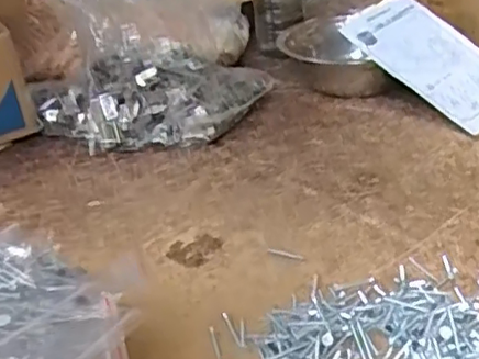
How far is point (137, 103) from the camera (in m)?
0.755
